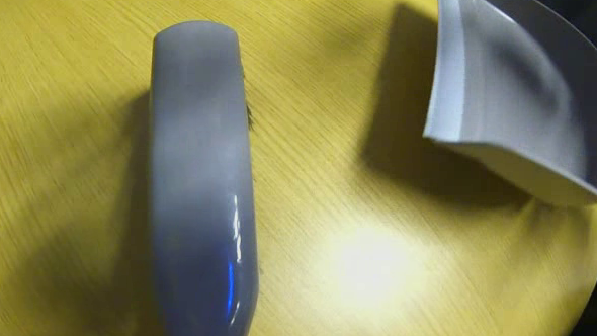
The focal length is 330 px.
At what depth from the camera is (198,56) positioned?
0.100m

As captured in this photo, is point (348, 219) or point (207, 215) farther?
point (348, 219)

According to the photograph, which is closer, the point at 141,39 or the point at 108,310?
the point at 108,310

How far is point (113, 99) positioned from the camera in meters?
0.157

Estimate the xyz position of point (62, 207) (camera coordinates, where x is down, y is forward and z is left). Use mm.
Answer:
(21, 132, 121)

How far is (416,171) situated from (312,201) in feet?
0.261

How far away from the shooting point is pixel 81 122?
14.7 centimetres

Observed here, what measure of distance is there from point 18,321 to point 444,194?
27.9 centimetres

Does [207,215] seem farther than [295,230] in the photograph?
No

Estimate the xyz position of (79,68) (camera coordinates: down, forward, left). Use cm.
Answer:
(-7.7, 15.7, 12.9)

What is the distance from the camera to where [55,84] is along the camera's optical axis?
0.491 feet

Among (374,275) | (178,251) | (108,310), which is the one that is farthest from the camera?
(374,275)

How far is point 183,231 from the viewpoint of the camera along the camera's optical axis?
8.3 centimetres

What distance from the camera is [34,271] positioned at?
11.7cm

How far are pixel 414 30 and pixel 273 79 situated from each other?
0.543ft

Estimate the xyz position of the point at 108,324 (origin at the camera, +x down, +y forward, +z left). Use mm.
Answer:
(89, 122, 92)

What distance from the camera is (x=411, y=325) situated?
0.167m

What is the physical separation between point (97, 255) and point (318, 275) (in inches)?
4.61

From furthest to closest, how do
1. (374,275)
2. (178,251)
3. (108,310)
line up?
1. (374,275)
2. (108,310)
3. (178,251)

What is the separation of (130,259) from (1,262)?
0.080m

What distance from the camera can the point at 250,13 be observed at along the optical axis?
211 millimetres

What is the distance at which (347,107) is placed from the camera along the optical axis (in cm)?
20.4

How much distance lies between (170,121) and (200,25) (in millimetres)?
47
